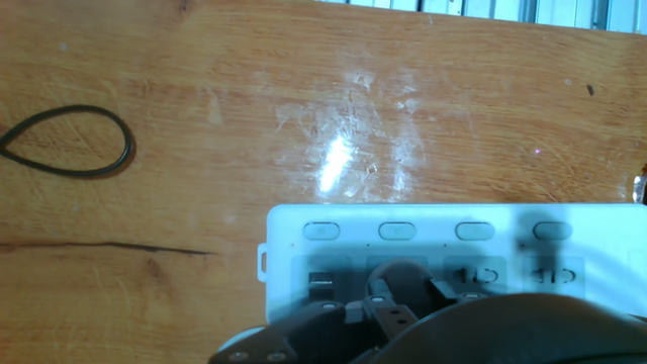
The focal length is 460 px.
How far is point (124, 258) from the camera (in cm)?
28.7
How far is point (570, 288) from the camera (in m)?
0.250
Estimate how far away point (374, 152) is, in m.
0.287
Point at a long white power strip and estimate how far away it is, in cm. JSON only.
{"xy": [558, 248], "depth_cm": 25.0}
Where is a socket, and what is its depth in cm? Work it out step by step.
Location: (553, 273)
Endpoints: (522, 274), (585, 278)
Span in the image = √((585 − 522)² + (278 − 274)²) = 63 px
True span ≈ 3.4 cm
Depth = focal length × true span ÷ span in the image = 460 × 3.4 ÷ 63 = 24.8 cm
